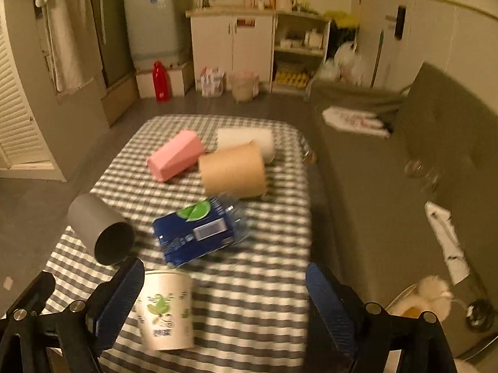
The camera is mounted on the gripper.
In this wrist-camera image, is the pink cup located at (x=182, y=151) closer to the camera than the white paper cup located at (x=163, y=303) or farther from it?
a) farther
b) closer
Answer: a)
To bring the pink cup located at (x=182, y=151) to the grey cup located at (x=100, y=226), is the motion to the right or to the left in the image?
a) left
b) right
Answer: a)
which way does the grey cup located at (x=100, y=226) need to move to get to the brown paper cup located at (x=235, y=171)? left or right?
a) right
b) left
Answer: a)
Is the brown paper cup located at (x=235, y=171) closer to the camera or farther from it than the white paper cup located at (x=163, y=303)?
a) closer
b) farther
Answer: b)
